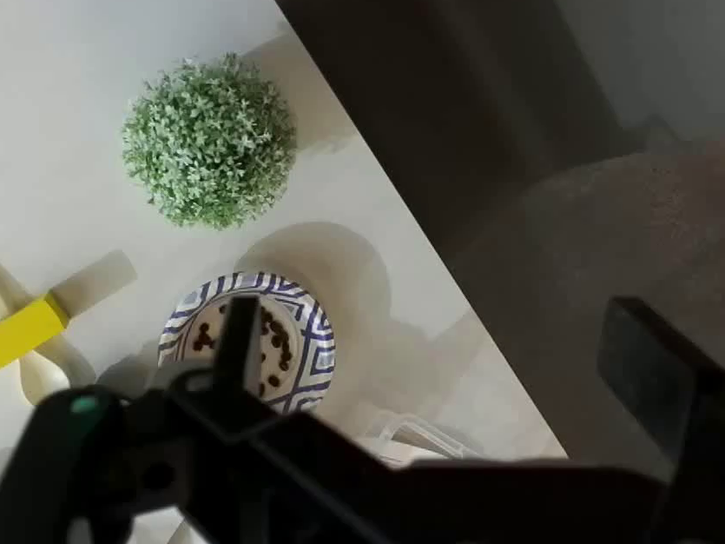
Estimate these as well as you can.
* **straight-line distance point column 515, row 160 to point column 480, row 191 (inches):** 3.8
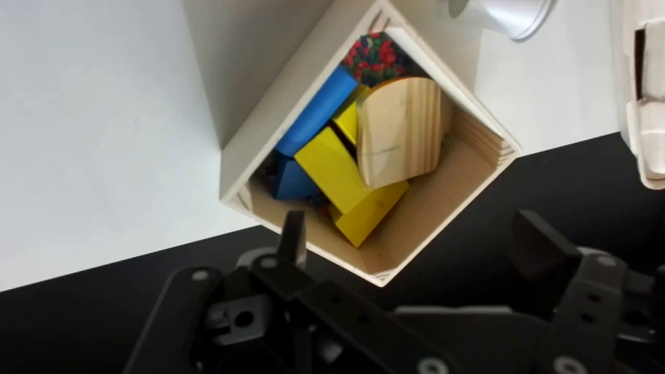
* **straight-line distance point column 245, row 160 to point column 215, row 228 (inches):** 4.0
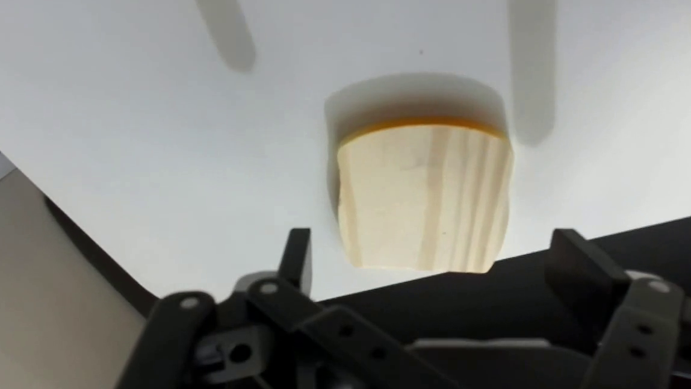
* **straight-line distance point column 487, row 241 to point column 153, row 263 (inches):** 6.1
